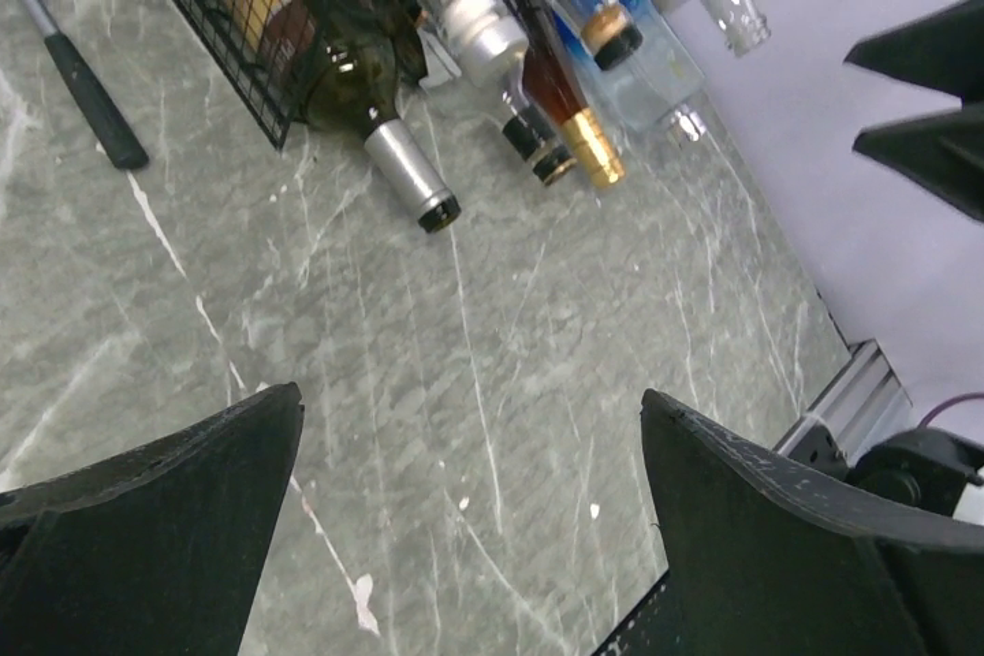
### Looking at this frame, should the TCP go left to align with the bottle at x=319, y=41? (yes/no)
Yes

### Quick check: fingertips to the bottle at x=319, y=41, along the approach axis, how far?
10.2in.

